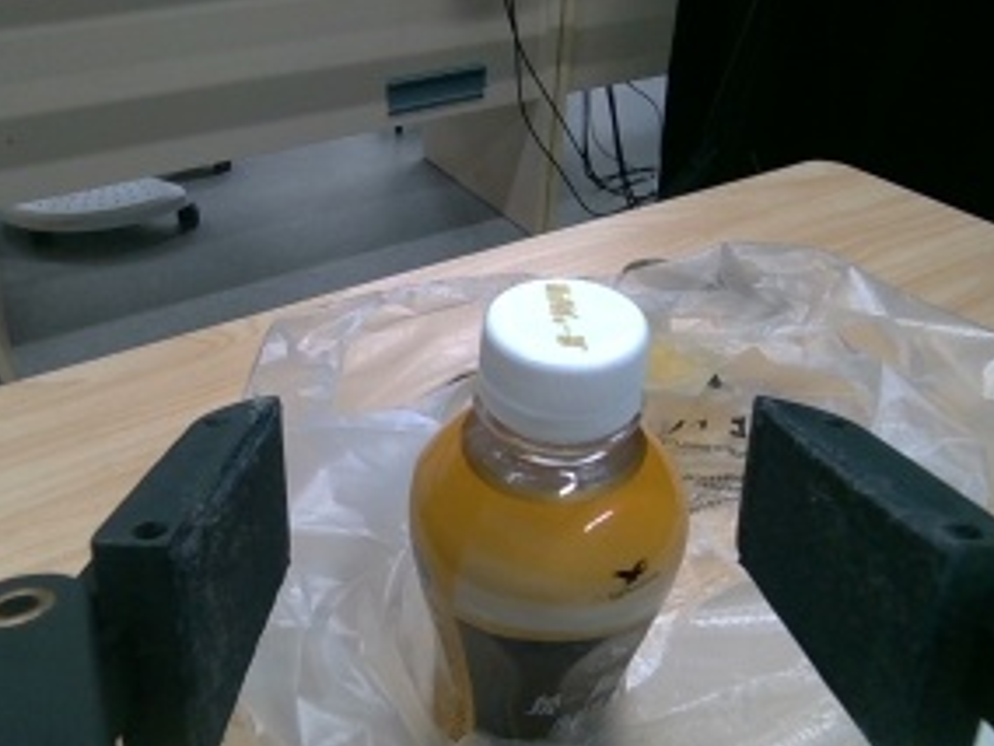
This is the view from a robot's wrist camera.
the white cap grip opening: 2.9 cm.
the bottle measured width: 5.4 cm.
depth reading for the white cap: 13.1 cm.
